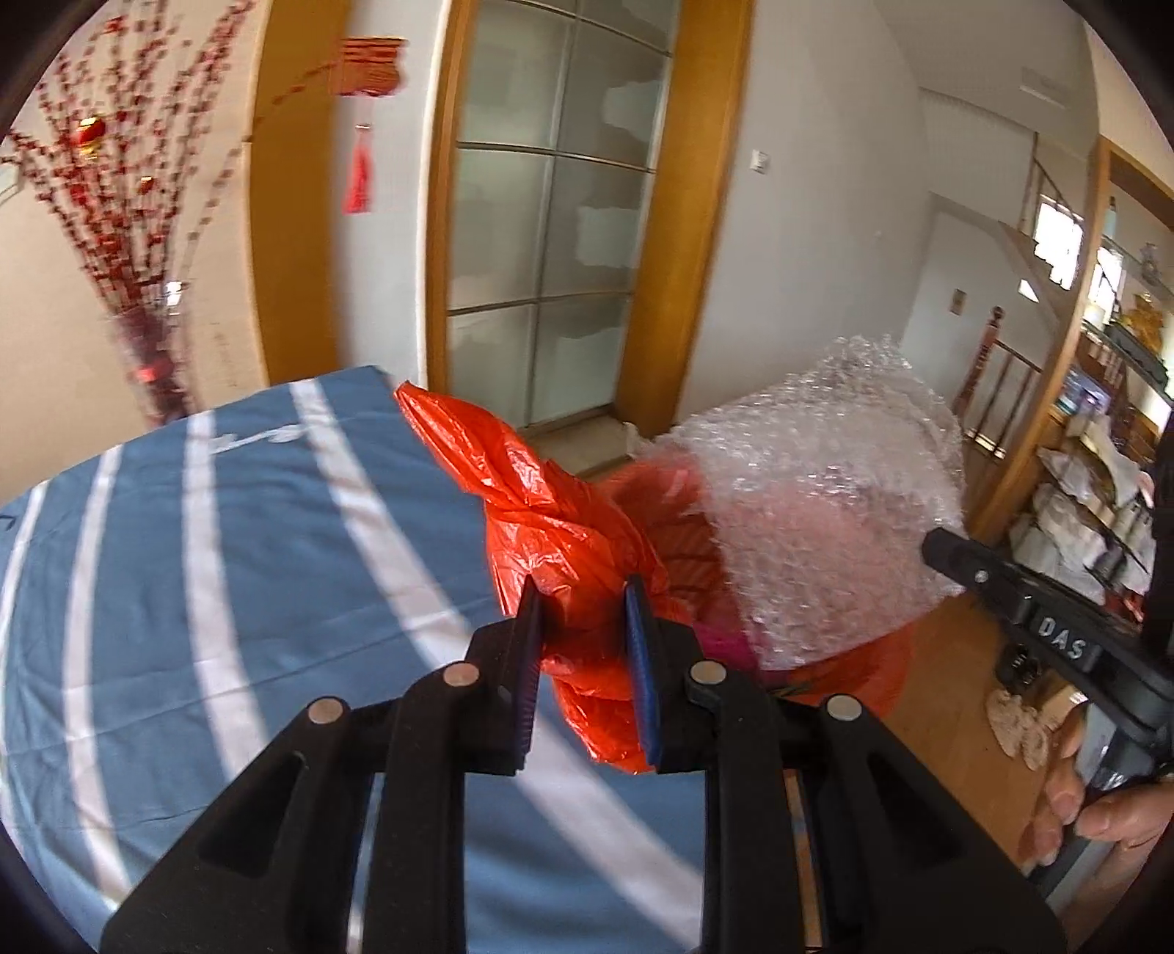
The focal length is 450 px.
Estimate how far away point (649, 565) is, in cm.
12.7
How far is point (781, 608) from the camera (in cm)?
16.1
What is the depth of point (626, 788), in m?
0.17
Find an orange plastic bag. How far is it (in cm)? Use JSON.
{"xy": [552, 528], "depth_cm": 11.5}
